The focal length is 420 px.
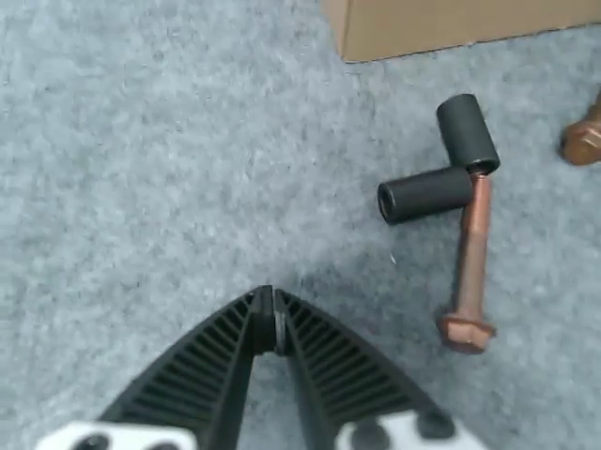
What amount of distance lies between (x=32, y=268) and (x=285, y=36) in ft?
0.524

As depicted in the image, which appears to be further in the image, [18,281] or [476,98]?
[476,98]

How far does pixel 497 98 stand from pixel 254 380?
170mm

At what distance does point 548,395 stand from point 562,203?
8.1 cm

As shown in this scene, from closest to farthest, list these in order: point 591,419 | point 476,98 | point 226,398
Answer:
point 226,398 < point 591,419 < point 476,98

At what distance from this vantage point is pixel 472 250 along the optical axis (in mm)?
166

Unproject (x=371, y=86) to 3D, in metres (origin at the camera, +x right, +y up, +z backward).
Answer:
(0.035, 0.068, -0.208)

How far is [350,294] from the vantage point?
0.169 m

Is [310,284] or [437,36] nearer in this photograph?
[310,284]

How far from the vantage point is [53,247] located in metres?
0.174

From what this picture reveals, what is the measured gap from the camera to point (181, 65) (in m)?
0.211

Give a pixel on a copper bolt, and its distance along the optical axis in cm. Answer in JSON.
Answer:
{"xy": [471, 254], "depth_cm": 16.5}

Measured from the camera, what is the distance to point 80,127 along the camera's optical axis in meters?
0.195

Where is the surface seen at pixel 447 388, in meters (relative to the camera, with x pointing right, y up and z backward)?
(0.054, -0.060, -0.156)

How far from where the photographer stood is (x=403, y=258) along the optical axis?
17.5 centimetres

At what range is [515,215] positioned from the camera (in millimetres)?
183

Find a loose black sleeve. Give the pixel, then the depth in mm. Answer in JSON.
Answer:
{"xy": [424, 194], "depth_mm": 167}

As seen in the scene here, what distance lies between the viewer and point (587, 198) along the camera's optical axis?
187 millimetres

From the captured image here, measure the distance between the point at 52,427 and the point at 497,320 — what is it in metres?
0.168
